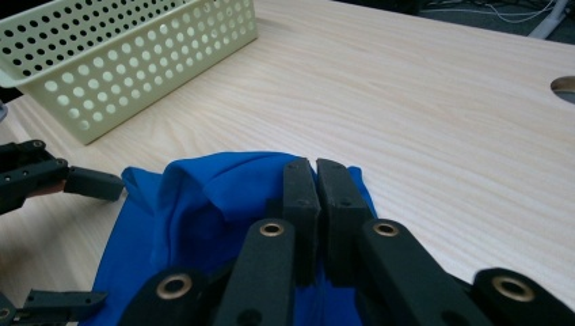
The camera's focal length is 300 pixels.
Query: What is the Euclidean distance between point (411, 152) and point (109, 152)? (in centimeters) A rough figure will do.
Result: about 29 centimeters
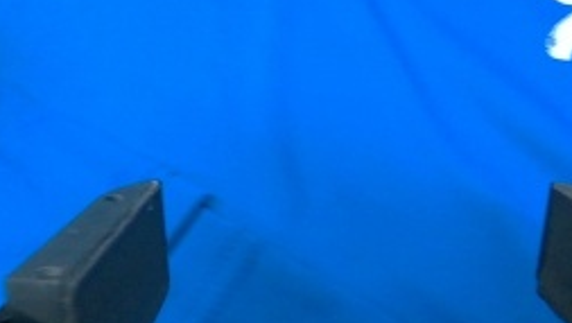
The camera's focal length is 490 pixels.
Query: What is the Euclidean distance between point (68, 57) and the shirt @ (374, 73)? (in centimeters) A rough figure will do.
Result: about 11 centimeters
